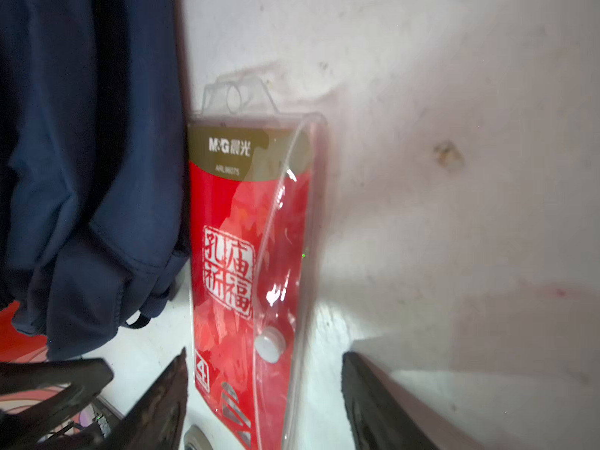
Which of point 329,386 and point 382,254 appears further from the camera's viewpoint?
point 329,386

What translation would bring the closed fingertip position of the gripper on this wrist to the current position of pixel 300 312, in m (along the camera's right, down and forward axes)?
(0.010, -0.015, 0.015)

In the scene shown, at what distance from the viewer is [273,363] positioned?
12.2cm

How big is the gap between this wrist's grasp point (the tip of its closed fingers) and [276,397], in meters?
0.04

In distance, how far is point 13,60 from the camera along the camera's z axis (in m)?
0.10

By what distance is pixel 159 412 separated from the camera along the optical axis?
64 mm

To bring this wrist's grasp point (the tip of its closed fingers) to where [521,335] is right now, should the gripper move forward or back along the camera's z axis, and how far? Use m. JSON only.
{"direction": "back", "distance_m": 0.023}

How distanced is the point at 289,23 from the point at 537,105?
0.237 feet

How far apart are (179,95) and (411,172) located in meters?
0.11

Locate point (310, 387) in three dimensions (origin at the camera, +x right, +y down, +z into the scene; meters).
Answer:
(0.004, 0.069, 0.115)

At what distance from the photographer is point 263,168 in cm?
10.5

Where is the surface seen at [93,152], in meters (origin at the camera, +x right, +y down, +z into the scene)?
(-0.102, -0.034, 0.113)

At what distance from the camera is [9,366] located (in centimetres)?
10.9

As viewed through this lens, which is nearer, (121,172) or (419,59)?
(419,59)

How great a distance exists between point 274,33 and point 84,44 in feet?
0.28

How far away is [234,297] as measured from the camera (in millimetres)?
129

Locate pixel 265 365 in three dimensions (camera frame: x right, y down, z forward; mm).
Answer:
(-18, 65, 125)

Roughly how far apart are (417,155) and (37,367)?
191 mm

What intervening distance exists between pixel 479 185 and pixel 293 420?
124 mm

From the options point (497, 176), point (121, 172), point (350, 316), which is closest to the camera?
point (497, 176)

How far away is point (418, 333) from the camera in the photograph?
0.279 ft

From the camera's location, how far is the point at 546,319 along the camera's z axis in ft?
0.22

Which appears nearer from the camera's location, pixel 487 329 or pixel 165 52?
pixel 487 329

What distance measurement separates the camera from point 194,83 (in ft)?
0.39

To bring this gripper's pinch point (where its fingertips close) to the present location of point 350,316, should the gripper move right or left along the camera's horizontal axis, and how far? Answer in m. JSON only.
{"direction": "right", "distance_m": 0.029}

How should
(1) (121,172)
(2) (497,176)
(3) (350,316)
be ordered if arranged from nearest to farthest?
(2) (497,176) → (3) (350,316) → (1) (121,172)

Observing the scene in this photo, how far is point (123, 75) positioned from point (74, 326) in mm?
141
